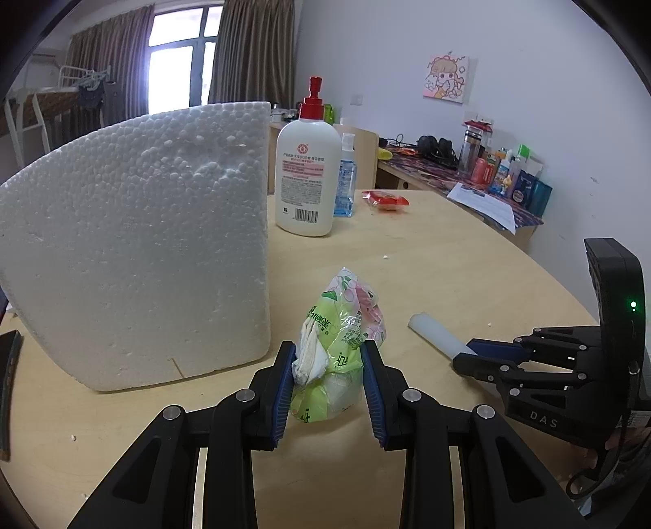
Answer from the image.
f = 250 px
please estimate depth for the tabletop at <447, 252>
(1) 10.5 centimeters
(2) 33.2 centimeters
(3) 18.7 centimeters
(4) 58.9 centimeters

2

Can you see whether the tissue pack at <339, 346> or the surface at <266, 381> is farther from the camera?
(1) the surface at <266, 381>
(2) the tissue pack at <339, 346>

2

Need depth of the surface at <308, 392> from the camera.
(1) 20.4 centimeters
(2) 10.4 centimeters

2

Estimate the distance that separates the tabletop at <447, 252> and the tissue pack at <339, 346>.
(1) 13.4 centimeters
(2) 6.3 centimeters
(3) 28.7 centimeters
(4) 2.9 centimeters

3

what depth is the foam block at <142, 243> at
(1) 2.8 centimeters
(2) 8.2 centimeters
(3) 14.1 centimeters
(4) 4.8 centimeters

2

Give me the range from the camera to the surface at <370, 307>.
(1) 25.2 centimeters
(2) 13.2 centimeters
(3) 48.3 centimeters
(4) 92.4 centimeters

2

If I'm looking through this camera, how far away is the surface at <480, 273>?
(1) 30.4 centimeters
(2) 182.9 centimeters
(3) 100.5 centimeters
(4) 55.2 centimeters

1

